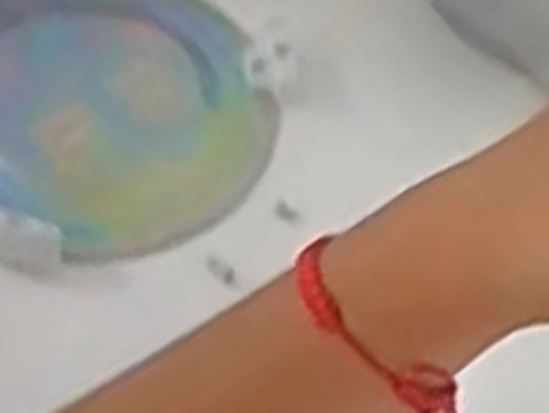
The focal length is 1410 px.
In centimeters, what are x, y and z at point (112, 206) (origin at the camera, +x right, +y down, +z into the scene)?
(-6.4, 0.0, 55.6)

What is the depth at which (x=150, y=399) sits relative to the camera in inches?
15.12

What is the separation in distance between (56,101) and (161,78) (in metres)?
0.04

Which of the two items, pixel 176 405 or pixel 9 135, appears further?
pixel 9 135

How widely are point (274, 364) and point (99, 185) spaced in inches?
8.66

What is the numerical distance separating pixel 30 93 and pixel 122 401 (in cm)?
22.8

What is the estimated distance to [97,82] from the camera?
58.7 cm

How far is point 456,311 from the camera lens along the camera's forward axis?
0.33m

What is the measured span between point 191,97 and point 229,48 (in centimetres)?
3.2

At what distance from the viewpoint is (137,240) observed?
1.780 feet

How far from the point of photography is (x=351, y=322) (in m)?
0.34

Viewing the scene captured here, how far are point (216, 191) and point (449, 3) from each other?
15.4cm

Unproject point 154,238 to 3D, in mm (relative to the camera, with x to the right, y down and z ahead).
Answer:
(-46, 12, 542)

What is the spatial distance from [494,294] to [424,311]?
0.02m

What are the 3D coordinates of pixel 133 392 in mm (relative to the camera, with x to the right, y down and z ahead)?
(-39, 51, 388)

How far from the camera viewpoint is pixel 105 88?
585mm

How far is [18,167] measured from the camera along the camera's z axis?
566mm

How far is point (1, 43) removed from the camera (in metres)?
0.60

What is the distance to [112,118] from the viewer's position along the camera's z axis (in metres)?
0.58

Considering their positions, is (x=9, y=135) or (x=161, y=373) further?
(x=9, y=135)

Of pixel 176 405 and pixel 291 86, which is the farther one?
pixel 291 86
